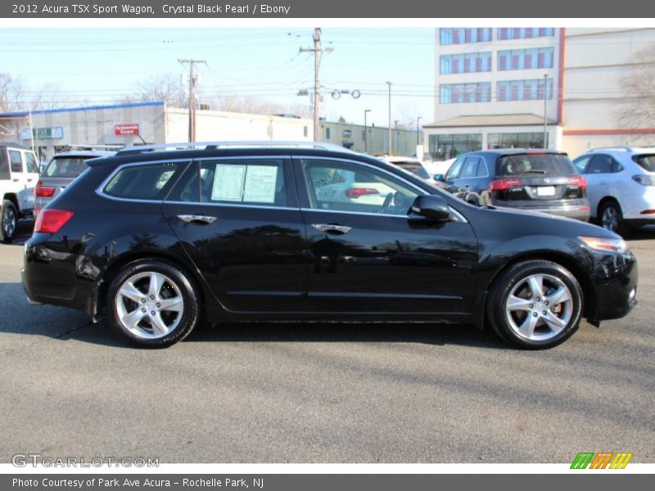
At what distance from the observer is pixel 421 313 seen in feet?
16.1

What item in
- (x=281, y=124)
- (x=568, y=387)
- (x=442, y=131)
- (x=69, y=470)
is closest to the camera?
(x=69, y=470)

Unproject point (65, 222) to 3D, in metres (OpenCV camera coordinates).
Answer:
(-2.22, -0.19, 5.05)

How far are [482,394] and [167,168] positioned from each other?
3138 mm

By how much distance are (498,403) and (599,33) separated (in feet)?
244

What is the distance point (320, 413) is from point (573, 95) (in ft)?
242

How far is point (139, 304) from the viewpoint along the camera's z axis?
496 centimetres

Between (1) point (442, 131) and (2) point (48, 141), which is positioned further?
(1) point (442, 131)

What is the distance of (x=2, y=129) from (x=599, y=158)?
52.2 m

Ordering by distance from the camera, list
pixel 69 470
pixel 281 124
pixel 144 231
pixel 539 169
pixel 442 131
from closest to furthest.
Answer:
pixel 69 470 → pixel 144 231 → pixel 539 169 → pixel 281 124 → pixel 442 131

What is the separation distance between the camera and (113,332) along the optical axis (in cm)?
525

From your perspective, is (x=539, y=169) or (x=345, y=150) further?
(x=539, y=169)

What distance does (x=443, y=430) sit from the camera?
3.55 metres

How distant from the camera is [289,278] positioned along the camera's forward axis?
4.88 metres

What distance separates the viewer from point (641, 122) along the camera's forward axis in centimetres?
6619

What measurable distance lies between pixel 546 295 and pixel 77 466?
3.64 metres

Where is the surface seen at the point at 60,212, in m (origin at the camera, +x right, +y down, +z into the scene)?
(-2.27, -0.28, 5.09)

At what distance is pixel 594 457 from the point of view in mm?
3262

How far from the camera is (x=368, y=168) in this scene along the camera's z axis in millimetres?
5004

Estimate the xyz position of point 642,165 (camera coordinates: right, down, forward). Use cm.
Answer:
(551, -140, 1042)

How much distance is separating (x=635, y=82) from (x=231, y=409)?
73952 mm

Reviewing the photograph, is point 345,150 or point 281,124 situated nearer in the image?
point 345,150

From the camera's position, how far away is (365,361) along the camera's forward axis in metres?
4.70
